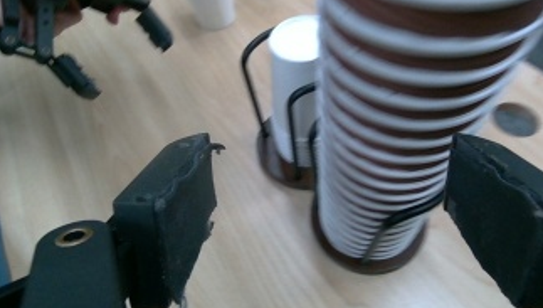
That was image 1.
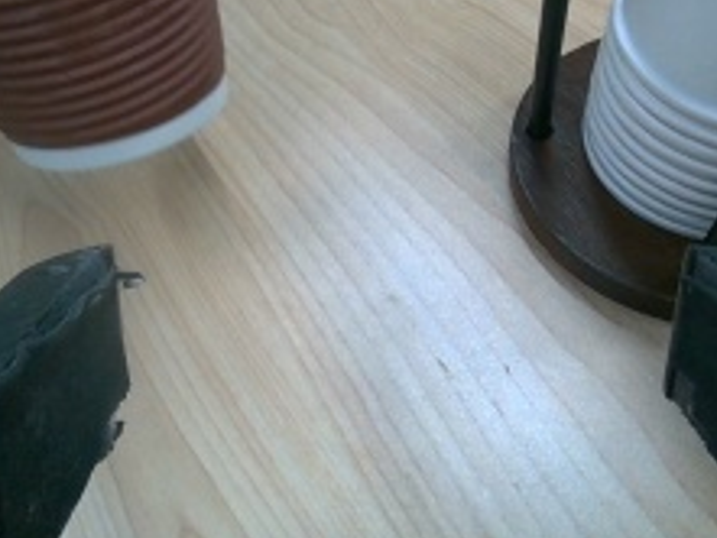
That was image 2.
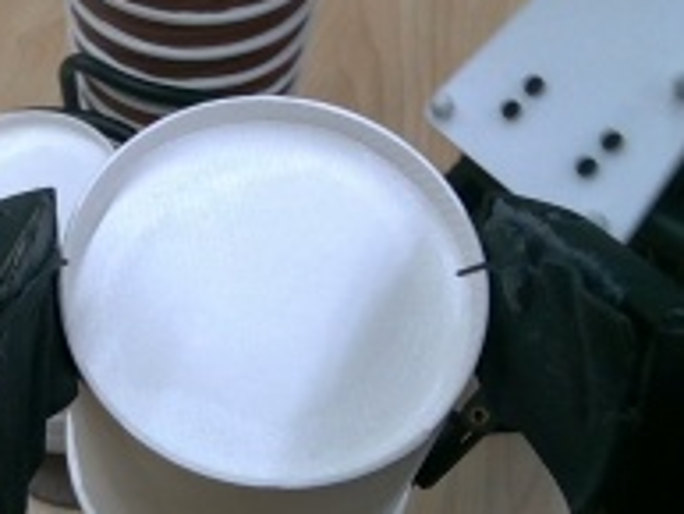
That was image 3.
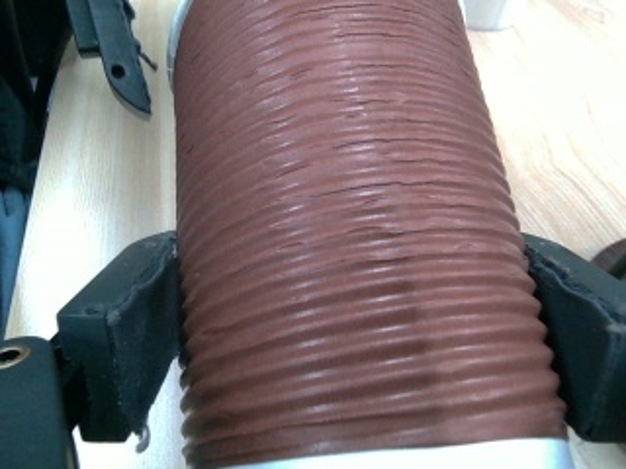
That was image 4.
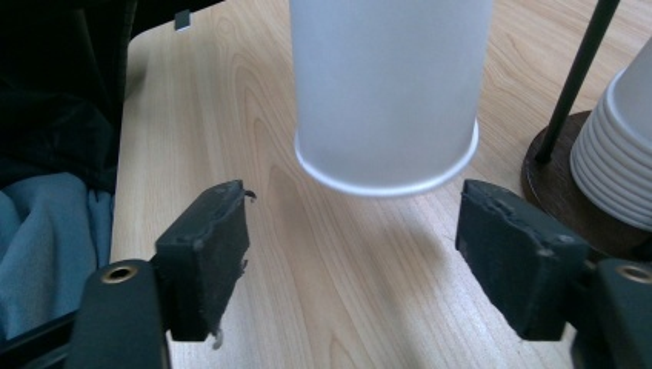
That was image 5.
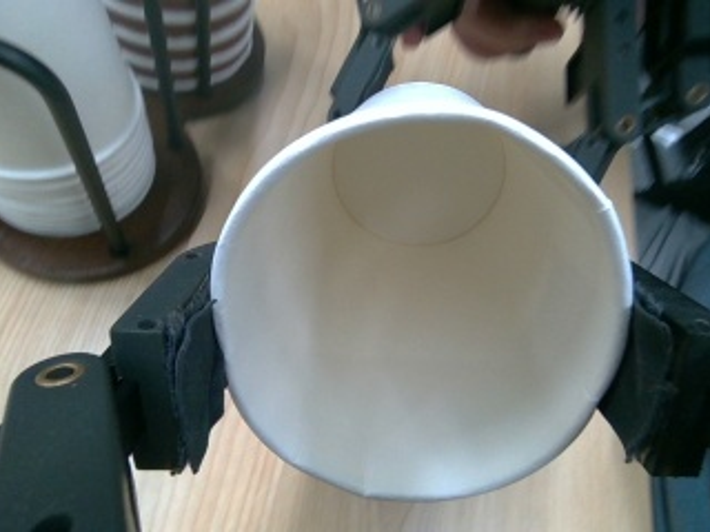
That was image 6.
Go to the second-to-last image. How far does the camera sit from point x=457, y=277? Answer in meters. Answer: 0.174 meters
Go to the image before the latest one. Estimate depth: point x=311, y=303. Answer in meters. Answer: 0.181 meters
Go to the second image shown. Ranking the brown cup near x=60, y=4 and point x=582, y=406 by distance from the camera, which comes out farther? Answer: point x=582, y=406
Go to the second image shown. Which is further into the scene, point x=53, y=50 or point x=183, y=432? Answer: point x=183, y=432
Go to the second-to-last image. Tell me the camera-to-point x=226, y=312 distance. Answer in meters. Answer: 0.188 meters
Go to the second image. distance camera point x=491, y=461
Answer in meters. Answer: 0.184 meters
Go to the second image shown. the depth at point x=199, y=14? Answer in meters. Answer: 0.170 meters
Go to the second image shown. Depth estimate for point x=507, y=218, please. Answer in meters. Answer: 0.220 meters
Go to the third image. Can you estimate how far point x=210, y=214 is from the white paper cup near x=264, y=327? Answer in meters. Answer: 0.018 meters
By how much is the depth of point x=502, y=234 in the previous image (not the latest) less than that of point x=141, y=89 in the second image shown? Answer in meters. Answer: 0.089 meters
